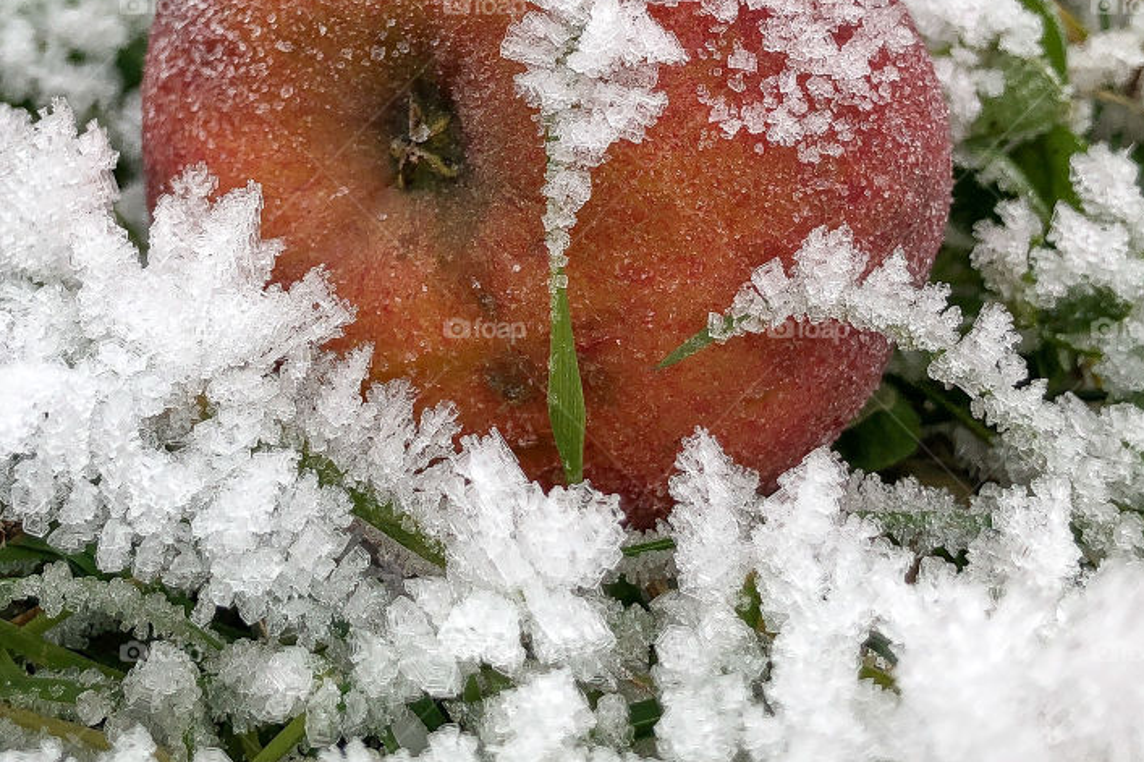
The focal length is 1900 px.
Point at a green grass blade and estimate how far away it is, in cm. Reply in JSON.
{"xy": [567, 384], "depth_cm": 15.5}
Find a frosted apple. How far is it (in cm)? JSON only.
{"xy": [552, 65], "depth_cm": 15.5}
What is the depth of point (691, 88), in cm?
15.4
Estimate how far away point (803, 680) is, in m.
0.14
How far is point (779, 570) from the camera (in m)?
0.15
